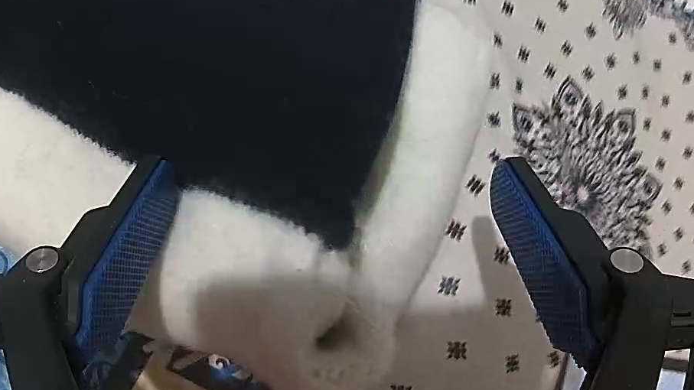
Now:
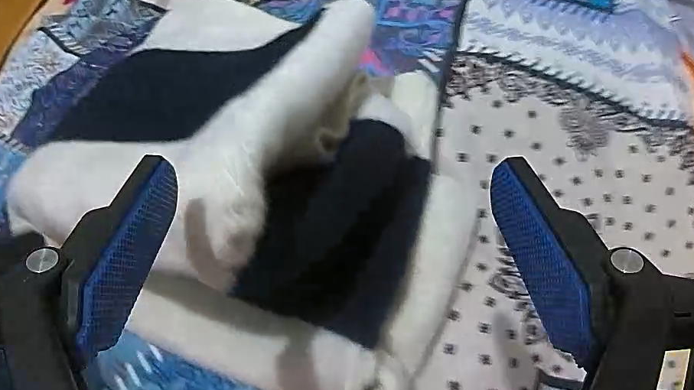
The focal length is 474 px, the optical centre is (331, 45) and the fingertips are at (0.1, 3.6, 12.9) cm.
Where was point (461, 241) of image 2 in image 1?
[471, 109]
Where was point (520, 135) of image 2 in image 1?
out of view
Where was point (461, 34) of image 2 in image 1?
out of view
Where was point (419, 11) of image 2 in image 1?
out of view
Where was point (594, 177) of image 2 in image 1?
[630, 61]
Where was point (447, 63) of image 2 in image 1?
out of view
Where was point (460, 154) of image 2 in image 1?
out of view
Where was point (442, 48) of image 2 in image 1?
out of view
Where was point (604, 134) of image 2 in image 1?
[640, 10]
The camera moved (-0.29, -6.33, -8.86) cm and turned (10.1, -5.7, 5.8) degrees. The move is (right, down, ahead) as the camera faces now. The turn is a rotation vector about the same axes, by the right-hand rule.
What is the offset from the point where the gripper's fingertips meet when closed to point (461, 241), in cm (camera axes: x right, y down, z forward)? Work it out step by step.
In image 1: (471, 109)
Lens distortion: too large to triangulate
Depth ≈ 23.4 cm
Right of the camera ≈ 7.1 cm
Down from the camera ≈ 10.6 cm
From the fingertips = (right, down, depth) - fingertips = (7.1, 10.6, 23.4) - (0.1, 3.6, 12.9) = (7.0, 7.0, 10.5) cm
If I closed now, would that point be between the fingertips? no
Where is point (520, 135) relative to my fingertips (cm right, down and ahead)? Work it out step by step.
In image 1: out of view, so can't triangulate
Depth ≈ 29.6 cm
Right of the camera ≈ 12.7 cm
Down from the camera ≈ 6.0 cm
From the fingertips = (right, down, depth) - fingertips = (12.7, 6.0, 29.6) - (0.1, 3.6, 12.9) = (12.6, 2.4, 16.7) cm
If I closed now, would that point be between the fingertips? no
